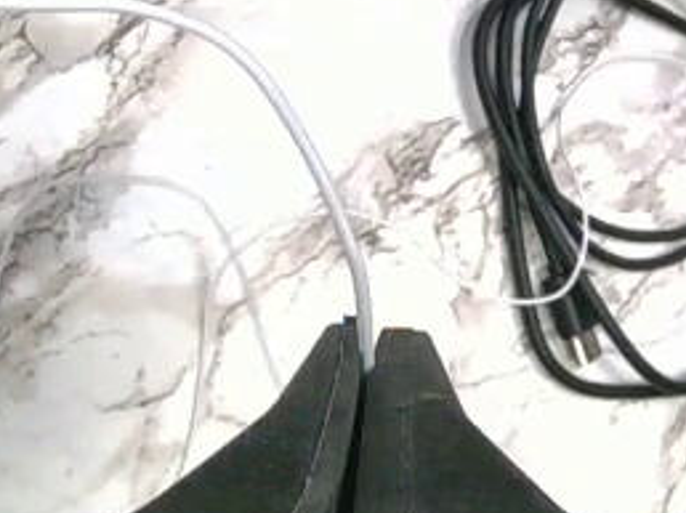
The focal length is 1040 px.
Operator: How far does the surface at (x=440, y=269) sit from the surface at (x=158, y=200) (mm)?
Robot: Approximately 118 millimeters.
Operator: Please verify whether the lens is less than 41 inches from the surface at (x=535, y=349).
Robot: Yes
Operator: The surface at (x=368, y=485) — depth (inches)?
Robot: Around 3.5 inches.
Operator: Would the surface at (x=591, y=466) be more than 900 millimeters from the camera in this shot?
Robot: No
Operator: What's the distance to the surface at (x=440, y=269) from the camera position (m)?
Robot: About 0.426 meters from the camera.
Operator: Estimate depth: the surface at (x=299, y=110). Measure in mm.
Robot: Somewhere near 411 millimeters.
